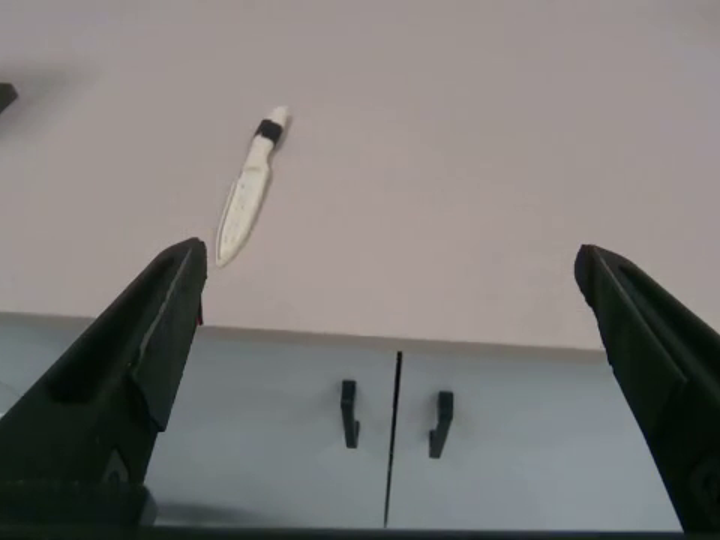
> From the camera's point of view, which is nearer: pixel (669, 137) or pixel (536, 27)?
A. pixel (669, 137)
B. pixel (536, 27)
A
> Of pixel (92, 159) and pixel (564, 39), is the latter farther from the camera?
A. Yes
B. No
A
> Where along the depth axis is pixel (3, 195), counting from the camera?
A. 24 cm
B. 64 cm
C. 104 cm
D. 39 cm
D
